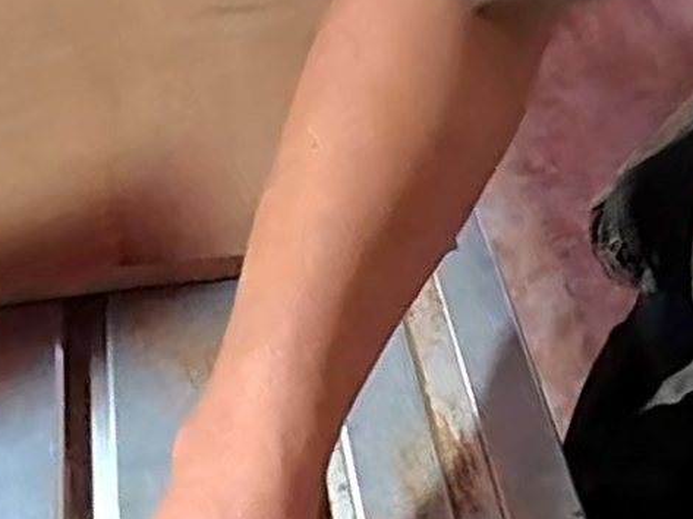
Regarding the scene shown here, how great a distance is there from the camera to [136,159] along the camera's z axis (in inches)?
20.83

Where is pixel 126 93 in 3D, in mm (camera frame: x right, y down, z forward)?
(-130, -98, 567)

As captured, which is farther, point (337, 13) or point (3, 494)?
point (3, 494)

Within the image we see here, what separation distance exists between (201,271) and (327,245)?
18.6 centimetres

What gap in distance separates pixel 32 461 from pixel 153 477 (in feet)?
0.19

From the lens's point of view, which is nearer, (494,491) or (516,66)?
(516,66)

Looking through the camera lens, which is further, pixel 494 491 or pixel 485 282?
pixel 485 282

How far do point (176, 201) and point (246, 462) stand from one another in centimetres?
24.0

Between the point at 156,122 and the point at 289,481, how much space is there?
1.002 feet

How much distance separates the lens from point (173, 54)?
593 mm

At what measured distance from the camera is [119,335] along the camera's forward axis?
18.91 inches

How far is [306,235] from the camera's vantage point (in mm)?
326

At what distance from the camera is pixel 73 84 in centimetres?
57.2

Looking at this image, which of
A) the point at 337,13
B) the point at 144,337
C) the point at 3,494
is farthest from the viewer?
the point at 144,337

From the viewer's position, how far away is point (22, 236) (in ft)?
1.64

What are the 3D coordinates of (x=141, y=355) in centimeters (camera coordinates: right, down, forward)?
(-10.2, 4.8, 47.3)

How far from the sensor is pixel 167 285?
49.7cm

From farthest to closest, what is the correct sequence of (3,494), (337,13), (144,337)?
1. (144,337)
2. (3,494)
3. (337,13)

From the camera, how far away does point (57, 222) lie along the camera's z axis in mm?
503

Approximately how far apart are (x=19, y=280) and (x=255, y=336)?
22.4 centimetres

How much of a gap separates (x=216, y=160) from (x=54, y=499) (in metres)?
0.20

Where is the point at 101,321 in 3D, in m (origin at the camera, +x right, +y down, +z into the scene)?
(-0.125, 0.032, 0.486)

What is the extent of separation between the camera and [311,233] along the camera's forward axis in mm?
326
